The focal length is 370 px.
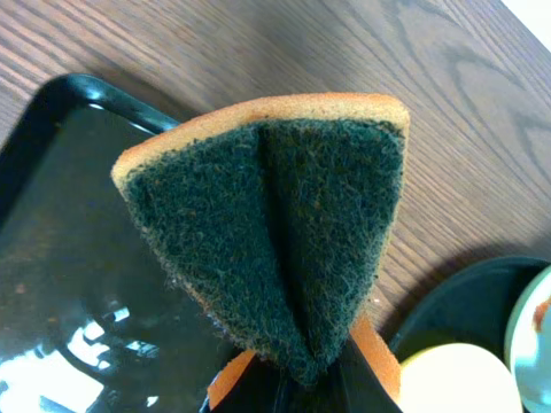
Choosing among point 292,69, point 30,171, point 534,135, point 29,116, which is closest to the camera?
point 29,116

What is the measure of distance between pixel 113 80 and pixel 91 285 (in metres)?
0.143

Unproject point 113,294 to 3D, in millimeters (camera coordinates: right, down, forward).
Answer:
(-111, 60, 266)

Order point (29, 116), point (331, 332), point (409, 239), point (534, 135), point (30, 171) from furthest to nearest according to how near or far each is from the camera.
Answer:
point (534, 135) → point (409, 239) → point (30, 171) → point (29, 116) → point (331, 332)

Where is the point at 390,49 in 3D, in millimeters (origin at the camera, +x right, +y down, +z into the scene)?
(108, -147, 339)

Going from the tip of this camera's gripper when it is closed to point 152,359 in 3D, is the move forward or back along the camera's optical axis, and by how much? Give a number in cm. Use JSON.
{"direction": "forward", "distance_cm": 17.7}

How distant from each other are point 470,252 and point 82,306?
34.1 cm

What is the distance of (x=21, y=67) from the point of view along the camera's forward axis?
0.258 metres

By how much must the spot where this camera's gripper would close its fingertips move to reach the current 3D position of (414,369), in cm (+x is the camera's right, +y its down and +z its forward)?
(11.7, 11.3, 22.7)

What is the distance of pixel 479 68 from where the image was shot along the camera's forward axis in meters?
0.369

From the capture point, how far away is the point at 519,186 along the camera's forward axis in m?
0.380

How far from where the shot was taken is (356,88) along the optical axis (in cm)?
32.8

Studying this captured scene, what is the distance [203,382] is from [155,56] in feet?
0.798

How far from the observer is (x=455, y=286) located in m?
0.342

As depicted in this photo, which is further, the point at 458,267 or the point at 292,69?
the point at 458,267

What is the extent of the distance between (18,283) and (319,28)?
0.294 meters

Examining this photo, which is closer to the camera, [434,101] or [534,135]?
[434,101]

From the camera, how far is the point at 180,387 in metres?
0.276

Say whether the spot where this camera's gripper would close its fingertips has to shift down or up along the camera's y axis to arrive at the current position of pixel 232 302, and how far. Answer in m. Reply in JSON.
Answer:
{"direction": "up", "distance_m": 0.017}

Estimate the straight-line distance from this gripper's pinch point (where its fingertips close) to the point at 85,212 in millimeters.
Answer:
217

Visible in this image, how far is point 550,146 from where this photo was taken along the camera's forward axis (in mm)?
395

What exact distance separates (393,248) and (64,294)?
0.259m

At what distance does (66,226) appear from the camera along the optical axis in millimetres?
259

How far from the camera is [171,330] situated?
276 millimetres

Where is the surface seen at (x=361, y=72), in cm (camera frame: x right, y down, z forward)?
(7.8, -12.0, 33.0)

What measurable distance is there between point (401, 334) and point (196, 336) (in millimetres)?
170

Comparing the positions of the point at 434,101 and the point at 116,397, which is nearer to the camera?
the point at 116,397
